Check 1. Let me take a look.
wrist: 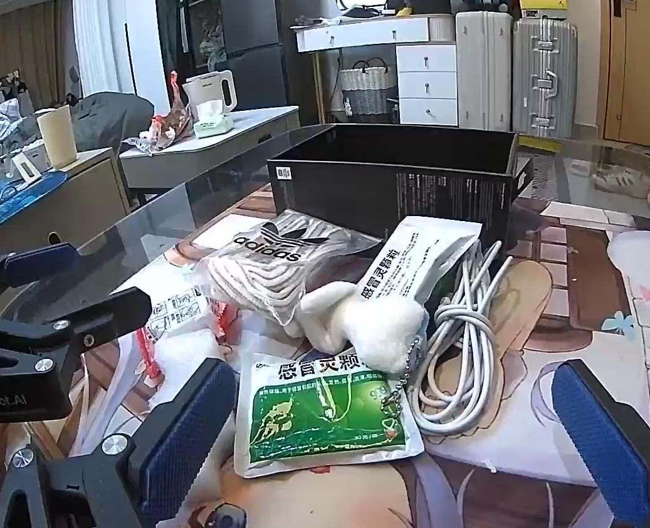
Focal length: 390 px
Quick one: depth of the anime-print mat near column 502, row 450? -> It's about 13.8 centimetres away.
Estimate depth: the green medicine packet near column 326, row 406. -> That's 16.5 centimetres.
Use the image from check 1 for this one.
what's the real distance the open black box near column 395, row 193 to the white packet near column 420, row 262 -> The distance is about 6.2 centimetres.
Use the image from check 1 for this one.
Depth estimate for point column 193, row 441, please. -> Roughly 8.4 centimetres from the viewpoint.
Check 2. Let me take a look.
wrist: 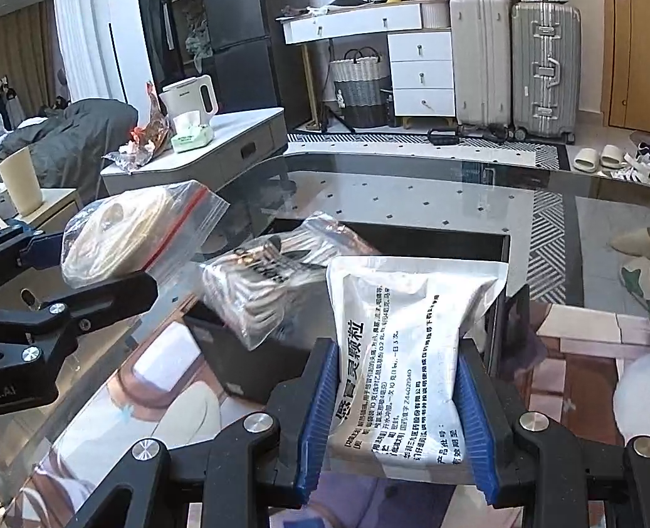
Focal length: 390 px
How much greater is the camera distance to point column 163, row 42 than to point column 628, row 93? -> By about 86.6 centimetres.
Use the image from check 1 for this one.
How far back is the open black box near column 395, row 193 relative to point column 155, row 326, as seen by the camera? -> That's about 3.7 centimetres.
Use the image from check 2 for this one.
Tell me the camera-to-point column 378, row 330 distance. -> The depth is 12.6 centimetres.
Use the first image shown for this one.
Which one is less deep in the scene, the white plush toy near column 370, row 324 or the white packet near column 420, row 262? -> The white plush toy, it seems.
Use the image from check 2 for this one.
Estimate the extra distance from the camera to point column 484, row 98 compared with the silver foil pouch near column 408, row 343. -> 157.1 centimetres farther.
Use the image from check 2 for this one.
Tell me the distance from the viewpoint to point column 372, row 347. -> 12.2 centimetres from the camera.
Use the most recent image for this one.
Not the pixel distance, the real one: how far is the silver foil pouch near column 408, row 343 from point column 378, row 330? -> Around 1.2 centimetres.
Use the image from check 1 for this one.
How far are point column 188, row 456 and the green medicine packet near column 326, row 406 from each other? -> About 9.3 centimetres apart.
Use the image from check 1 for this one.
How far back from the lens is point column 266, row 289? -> I'd say 19.0 centimetres.
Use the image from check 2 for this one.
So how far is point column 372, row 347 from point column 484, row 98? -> About 194.8 centimetres.
